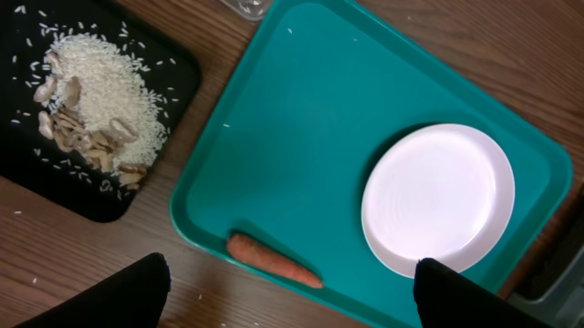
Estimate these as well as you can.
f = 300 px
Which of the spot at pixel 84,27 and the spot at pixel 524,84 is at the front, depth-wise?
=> spot at pixel 84,27
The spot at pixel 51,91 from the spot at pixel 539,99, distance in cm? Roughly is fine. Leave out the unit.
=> 53
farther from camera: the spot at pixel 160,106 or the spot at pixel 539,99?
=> spot at pixel 539,99
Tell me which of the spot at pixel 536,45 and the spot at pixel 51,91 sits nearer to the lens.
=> spot at pixel 51,91
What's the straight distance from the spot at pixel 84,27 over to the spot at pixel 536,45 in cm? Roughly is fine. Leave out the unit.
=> 48
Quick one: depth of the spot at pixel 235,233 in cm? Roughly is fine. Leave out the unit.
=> 34
